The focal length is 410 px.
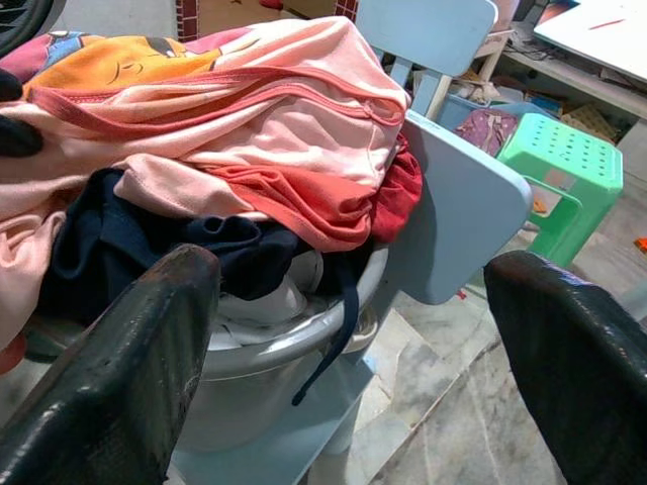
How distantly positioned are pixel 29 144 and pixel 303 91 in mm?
190

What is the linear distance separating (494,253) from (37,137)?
0.398 metres

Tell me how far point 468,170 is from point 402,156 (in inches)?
2.86

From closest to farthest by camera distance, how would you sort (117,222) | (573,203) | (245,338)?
1. (117,222)
2. (245,338)
3. (573,203)

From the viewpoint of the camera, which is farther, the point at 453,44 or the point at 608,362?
the point at 453,44

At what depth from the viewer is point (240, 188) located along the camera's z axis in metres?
0.273

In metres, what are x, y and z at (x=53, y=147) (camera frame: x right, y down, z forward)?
(-0.165, -0.057, 0.249)

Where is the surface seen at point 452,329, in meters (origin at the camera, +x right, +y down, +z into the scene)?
(0.341, 0.239, 1.077)

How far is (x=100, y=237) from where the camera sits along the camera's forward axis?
22.8 centimetres

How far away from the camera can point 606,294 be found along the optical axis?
7.3cm

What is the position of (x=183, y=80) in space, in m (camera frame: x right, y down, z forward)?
(-0.101, -0.115, 0.295)

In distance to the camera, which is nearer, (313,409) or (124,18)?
(313,409)

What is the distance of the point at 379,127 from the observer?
1.202 ft

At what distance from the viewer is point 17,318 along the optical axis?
23.2 centimetres

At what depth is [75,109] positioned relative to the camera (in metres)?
0.244

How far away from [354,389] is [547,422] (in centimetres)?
56.4

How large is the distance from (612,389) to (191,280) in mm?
74

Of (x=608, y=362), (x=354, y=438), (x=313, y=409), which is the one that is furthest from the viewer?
(x=354, y=438)

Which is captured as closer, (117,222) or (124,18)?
(117,222)

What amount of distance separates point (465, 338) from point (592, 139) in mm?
614

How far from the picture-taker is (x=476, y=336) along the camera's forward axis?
1.077 metres

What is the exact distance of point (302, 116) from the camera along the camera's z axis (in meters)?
0.326

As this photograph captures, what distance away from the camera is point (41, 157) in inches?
9.77
